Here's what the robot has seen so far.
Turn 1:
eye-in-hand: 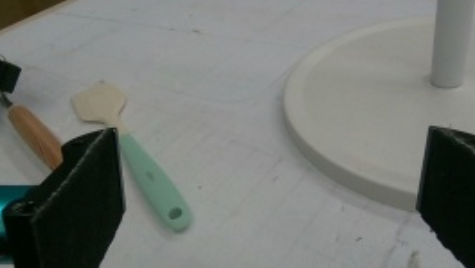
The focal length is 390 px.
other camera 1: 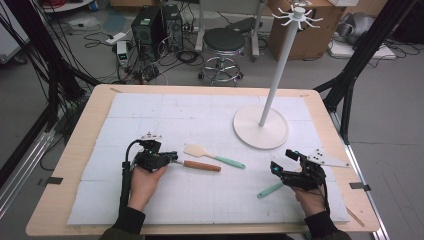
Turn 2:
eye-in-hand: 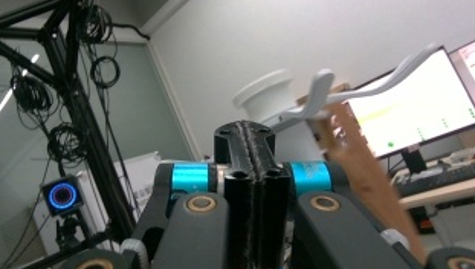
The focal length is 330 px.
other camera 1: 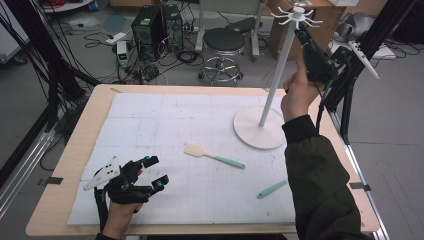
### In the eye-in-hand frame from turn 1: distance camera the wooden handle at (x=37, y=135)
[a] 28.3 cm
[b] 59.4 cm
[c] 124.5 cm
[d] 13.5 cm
a

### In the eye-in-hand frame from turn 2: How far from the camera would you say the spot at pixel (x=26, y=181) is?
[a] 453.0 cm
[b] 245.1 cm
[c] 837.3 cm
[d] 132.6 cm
b

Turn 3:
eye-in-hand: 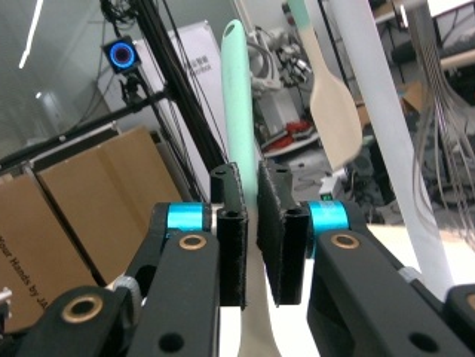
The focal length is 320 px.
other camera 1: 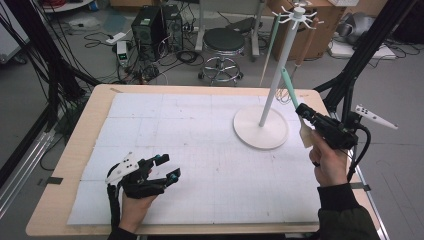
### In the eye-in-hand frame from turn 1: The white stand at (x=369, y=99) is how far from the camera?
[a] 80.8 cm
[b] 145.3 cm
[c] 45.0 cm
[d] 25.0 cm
d

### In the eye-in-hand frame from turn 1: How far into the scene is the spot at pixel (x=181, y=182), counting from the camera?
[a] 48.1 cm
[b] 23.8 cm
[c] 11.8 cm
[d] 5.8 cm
b

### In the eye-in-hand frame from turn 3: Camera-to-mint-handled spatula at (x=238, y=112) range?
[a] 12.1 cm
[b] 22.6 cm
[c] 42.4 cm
a

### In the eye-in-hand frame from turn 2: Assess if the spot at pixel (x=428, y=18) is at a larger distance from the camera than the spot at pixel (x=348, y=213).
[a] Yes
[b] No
a

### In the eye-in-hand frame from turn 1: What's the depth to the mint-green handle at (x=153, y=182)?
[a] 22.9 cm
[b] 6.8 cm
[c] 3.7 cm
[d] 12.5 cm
a

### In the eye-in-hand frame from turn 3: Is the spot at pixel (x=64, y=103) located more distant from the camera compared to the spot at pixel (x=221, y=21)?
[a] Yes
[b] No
b

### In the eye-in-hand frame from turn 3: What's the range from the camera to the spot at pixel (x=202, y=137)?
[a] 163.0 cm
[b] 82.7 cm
a

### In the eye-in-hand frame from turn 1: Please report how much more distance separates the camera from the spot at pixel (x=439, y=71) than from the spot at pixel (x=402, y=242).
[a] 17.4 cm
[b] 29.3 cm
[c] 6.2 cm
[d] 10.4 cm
c

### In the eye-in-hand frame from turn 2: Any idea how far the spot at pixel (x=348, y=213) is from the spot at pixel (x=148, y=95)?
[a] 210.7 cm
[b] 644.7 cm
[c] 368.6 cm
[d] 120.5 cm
c

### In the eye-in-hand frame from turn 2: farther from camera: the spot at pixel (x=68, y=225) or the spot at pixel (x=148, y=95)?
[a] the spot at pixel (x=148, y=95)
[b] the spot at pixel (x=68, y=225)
a

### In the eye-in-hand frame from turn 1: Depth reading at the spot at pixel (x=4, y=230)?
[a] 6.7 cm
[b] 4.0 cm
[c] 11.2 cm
a

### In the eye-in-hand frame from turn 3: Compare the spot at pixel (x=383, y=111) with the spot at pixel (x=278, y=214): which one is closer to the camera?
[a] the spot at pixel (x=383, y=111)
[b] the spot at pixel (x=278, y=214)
b

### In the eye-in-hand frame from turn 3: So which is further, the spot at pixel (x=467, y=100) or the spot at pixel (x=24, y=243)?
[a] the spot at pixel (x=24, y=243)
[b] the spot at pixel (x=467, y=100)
b

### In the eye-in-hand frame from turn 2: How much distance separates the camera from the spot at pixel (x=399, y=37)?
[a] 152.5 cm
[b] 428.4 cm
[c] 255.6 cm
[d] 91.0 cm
c

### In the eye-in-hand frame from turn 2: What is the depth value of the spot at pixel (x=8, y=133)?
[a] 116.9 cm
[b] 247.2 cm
b

